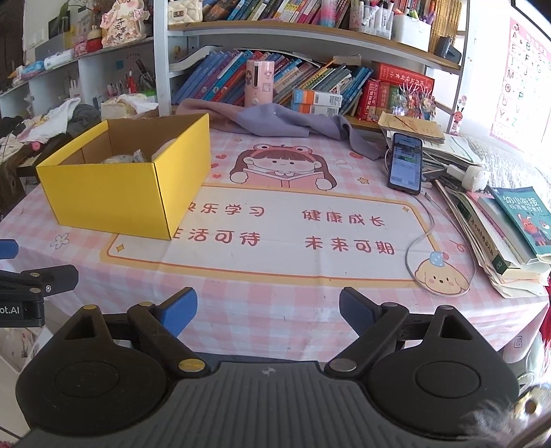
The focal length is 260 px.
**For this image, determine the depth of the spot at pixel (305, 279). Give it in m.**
0.302 m

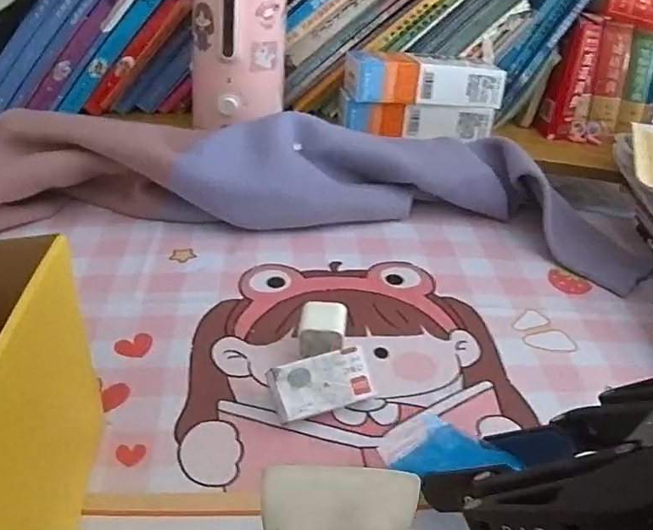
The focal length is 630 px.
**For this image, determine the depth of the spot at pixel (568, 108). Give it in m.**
0.648 m

